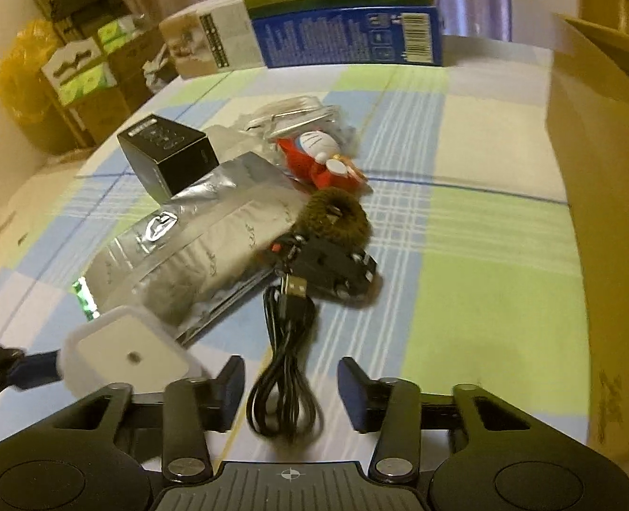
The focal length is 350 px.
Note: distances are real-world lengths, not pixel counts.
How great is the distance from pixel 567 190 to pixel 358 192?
7.11 inches

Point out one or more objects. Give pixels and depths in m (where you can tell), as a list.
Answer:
- toy car [329,266]: 0.210 m
- foil bag [205,246]: 0.210 m
- black cable [286,378]

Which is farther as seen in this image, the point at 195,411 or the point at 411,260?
the point at 411,260

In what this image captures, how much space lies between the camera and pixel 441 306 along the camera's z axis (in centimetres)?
20.0

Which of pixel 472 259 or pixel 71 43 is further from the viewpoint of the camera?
pixel 71 43

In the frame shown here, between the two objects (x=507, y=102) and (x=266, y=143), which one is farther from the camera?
(x=507, y=102)

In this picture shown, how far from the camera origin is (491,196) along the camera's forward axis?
25.3cm

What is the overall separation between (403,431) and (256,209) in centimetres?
18.2

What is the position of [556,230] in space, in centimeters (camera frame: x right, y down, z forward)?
(18.1, -2.2, 22.0)

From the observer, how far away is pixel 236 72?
0.548 metres

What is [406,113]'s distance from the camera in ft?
1.158

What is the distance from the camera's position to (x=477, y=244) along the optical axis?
225mm

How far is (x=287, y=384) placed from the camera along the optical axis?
16.8 centimetres

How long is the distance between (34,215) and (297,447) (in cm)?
134.4

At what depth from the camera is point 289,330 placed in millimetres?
187

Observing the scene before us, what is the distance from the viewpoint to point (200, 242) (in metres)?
0.210

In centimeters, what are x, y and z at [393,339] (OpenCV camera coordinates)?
(4.4, 4.6, 19.2)

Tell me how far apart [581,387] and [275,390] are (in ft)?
0.563
